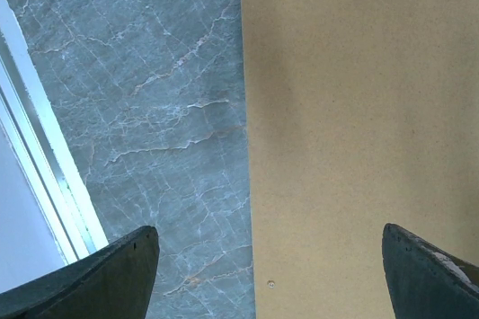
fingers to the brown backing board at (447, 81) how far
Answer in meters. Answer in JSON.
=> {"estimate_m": 0.132}
